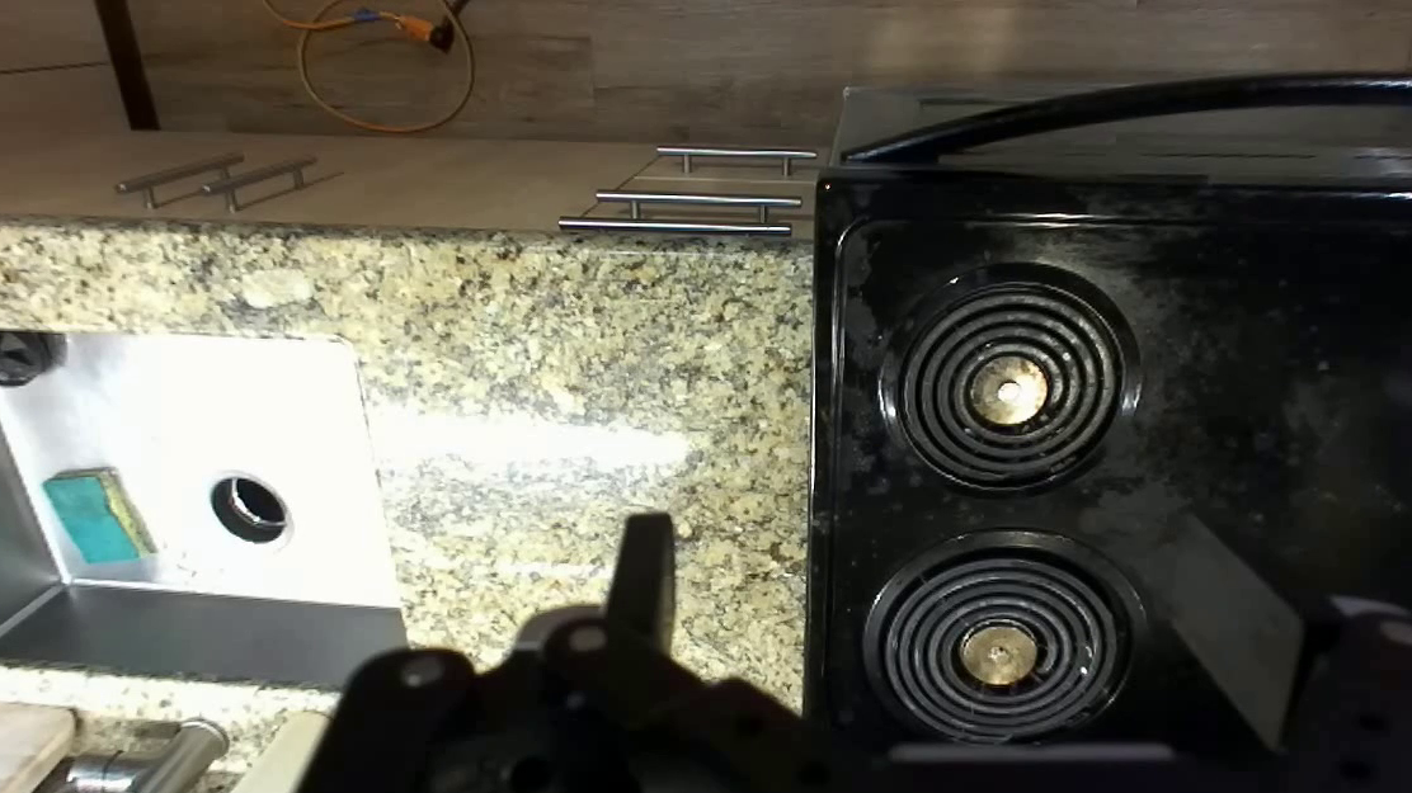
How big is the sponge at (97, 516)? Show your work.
Physical size ≈ 11.8 cm
Endpoints: (71, 471), (124, 562)
Size in pixels = √((124 - 71)² + (562 - 471)²) = 105 px
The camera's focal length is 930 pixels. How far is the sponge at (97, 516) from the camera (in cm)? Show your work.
Depth = focal length × physical size / size in pixels = 930 × 11.8 / 105 = 104.5 cm
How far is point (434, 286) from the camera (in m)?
0.754
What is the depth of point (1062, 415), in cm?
70.4
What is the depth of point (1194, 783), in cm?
9.4
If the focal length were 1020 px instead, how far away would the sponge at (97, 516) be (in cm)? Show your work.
Depth = focal length × physical size / size in pixels = 1020 × 11.8 / 105 = 114.6 cm
